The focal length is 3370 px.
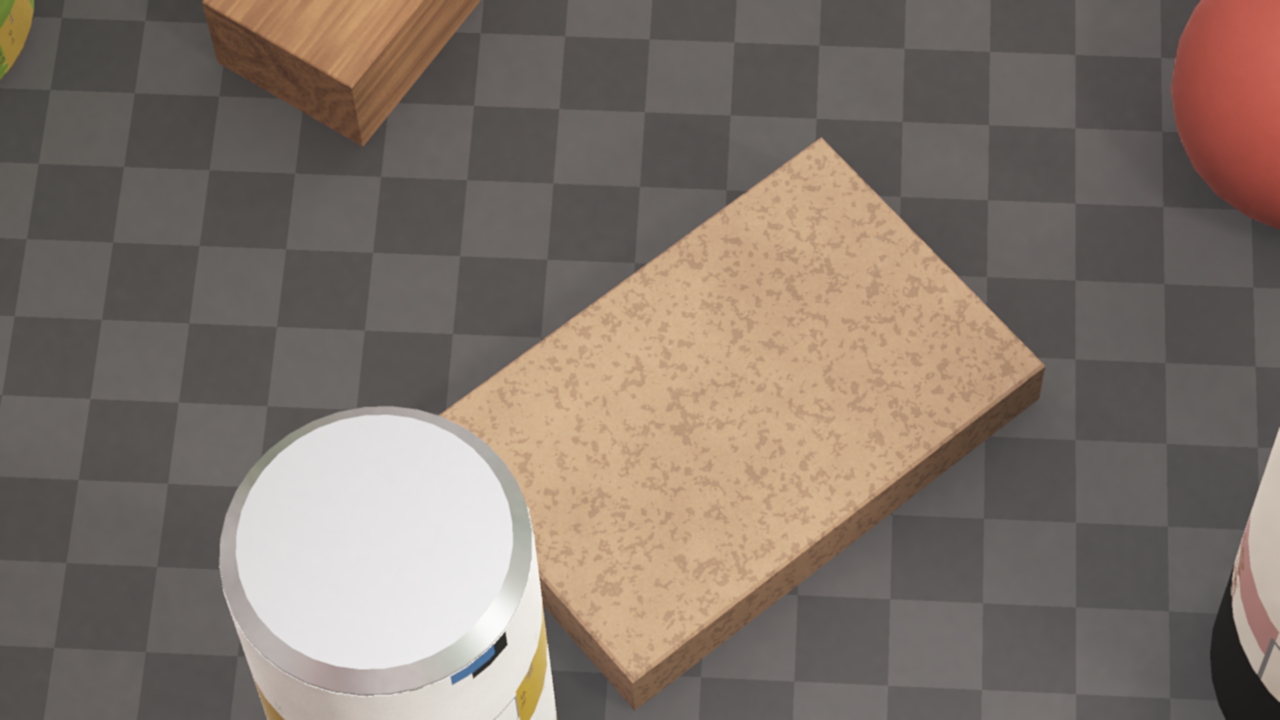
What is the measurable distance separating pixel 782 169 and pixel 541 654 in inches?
6.70

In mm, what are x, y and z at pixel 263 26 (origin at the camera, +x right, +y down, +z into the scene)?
(-97, -86, 871)

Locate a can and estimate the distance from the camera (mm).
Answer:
[387,575], 701 mm

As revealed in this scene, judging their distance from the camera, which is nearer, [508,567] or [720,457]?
[508,567]

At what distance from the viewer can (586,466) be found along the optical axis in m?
0.824

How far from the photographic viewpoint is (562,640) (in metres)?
0.825

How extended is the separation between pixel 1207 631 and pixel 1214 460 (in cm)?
4.6

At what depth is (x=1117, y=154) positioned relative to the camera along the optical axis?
0.883 m

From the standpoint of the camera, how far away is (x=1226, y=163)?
83.4 centimetres

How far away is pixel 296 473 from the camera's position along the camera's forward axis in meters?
0.712

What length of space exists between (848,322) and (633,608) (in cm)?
9.3

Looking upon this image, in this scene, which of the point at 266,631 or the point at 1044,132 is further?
the point at 1044,132

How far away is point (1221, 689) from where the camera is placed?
0.807 m

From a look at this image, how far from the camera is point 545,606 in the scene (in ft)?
2.712

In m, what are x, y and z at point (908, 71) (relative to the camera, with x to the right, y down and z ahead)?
(0.071, -0.077, 0.896)

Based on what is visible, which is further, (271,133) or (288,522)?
(271,133)

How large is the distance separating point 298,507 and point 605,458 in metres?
0.132

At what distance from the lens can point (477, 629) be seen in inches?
27.40
